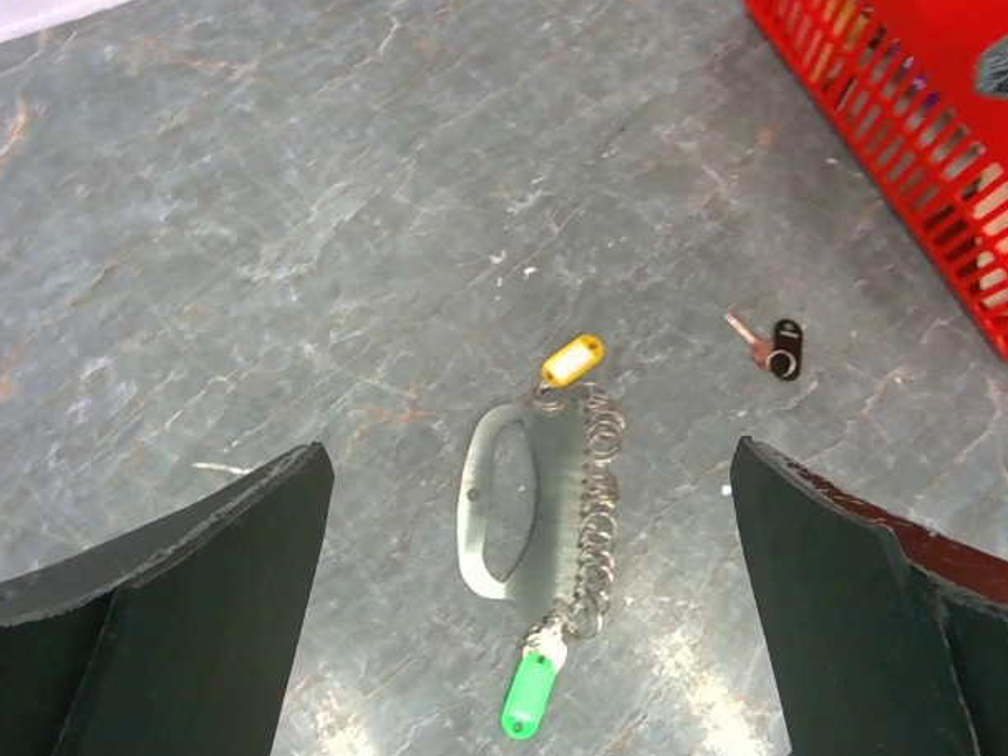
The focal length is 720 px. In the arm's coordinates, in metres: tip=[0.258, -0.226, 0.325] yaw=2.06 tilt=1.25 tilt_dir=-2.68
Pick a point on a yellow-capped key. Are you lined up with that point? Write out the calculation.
Yellow-capped key: at (579, 353)
Spot straight below the gripper: (490, 587)
Gap right in the picture: about 0.057 m
Gap up in the picture: about 0.154 m
Picture right, in the arm's axes = (cos(yaw), sin(yaw)) = (cos(2.06), sin(2.06)) = (-0.470, 0.883)
Picture up, in the arm's axes = (-sin(yaw), cos(yaw)) = (-0.883, -0.470)
Move = gap right * picture right + gap up * picture up = 0.057 * (-0.470, 0.883) + 0.154 * (-0.883, -0.470) = (-0.163, -0.022) m
Goal = tip + move = (0.258, -0.226) + (-0.163, -0.022) = (0.095, -0.248) m
Length of the move = sqrt((-0.163)^2 + (-0.022)^2) = 0.164 m
Lined up (within 0.02 m)? 0.164 >= 0.02, so no
